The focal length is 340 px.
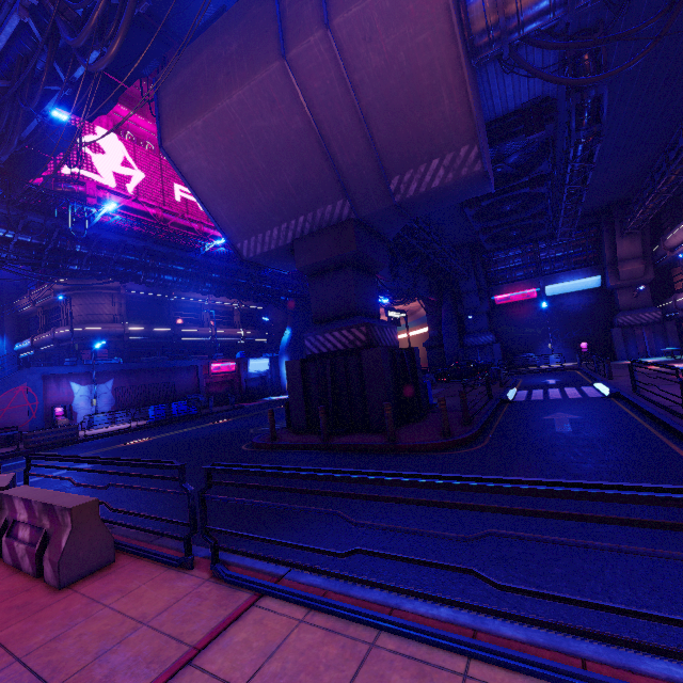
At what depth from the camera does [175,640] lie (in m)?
2.97

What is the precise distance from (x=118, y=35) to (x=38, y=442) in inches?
729

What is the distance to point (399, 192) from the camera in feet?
36.5

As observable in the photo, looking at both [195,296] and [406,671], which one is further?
[195,296]

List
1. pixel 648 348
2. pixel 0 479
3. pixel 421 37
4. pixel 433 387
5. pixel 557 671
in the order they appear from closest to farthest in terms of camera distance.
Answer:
1. pixel 557 671
2. pixel 0 479
3. pixel 421 37
4. pixel 433 387
5. pixel 648 348

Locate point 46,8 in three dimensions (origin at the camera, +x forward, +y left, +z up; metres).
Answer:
(10.59, 9.15, 10.35)

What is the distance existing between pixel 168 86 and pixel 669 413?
18539 mm

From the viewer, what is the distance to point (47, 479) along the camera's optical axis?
1077cm

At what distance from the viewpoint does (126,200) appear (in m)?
32.8

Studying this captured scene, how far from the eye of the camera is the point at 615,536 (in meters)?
4.06

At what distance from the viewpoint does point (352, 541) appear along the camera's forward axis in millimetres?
4676

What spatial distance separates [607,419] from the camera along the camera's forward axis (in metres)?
9.74

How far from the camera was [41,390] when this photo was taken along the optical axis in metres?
22.7

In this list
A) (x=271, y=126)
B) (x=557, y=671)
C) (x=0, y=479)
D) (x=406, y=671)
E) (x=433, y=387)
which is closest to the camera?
(x=557, y=671)

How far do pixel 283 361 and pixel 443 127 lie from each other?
114 ft

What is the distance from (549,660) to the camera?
2.27 meters

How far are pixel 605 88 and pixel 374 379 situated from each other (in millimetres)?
13074

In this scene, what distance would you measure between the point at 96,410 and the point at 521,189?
32.3 m

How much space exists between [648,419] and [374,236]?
34.2 ft

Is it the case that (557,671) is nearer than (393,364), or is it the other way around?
(557,671)

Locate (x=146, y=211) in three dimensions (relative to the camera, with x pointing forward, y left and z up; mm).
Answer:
(34312, 19569, 13028)

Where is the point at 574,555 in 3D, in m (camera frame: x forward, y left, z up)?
(3.79, -2.59, -2.38)

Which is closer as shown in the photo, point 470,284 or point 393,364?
point 393,364
